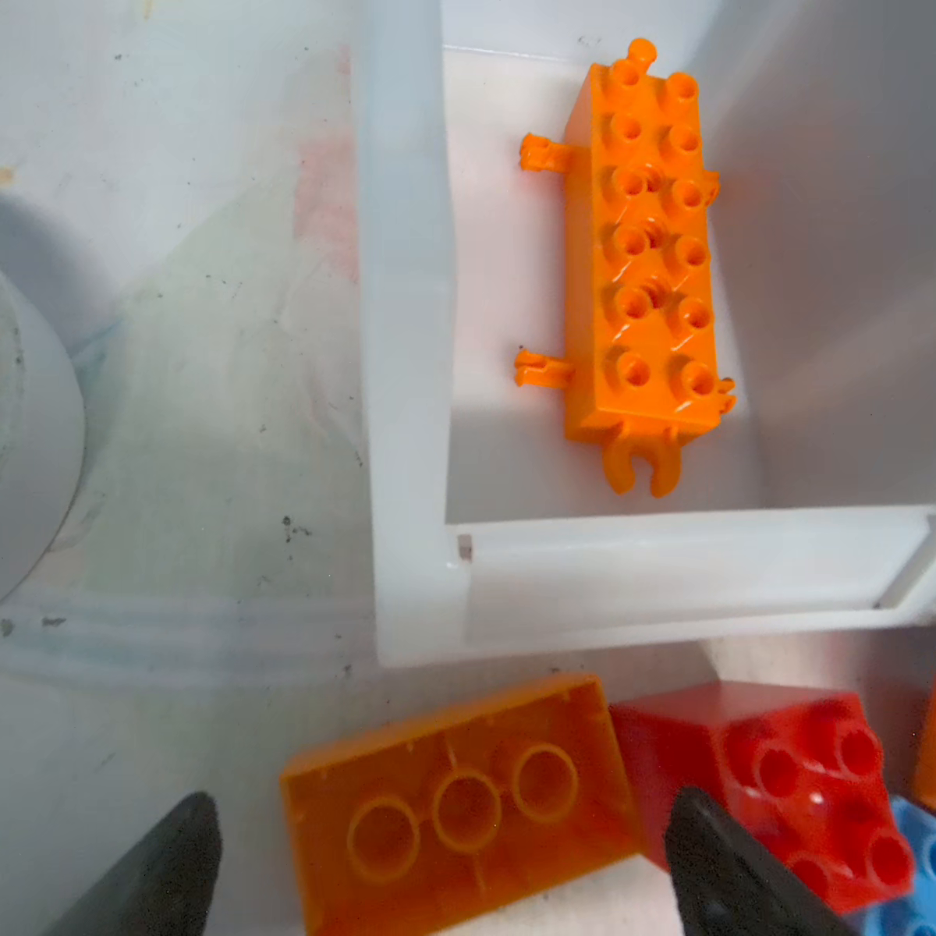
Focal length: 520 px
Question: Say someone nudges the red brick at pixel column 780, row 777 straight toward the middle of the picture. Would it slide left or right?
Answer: left

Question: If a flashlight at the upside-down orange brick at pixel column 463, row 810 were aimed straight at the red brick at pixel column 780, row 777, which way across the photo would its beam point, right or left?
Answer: right

